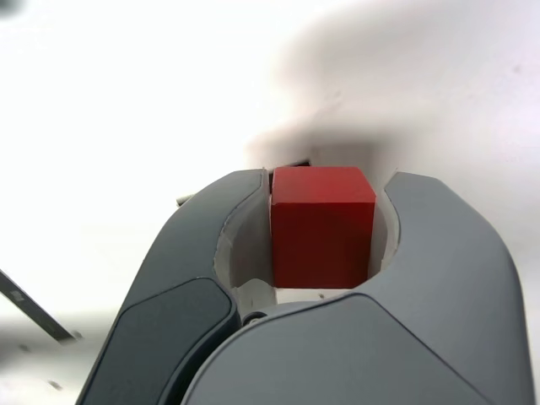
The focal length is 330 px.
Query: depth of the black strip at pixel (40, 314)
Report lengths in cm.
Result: The black strip at pixel (40, 314) is at a depth of 29.9 cm.
